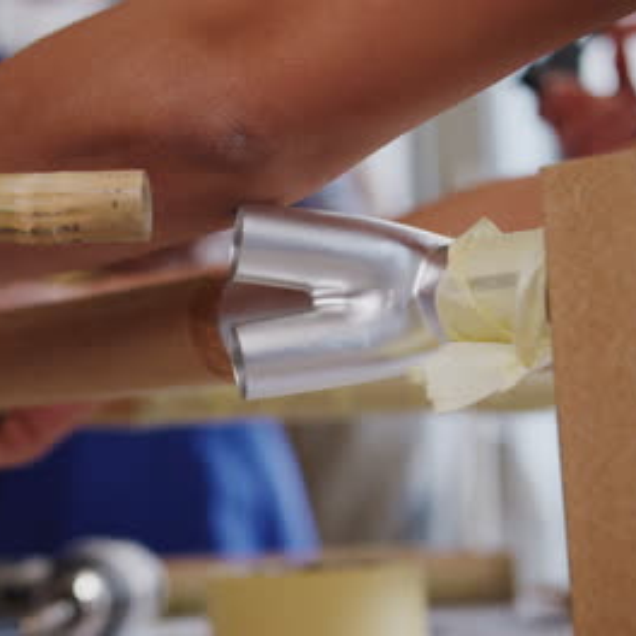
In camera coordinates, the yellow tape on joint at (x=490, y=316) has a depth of 0.58 meters.
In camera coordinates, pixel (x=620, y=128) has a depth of 0.98 meters.
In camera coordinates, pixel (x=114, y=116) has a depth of 0.64 meters.
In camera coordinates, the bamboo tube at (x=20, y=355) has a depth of 0.78 meters.
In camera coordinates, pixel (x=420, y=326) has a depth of 0.61 meters.
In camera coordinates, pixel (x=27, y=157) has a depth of 0.66 meters.
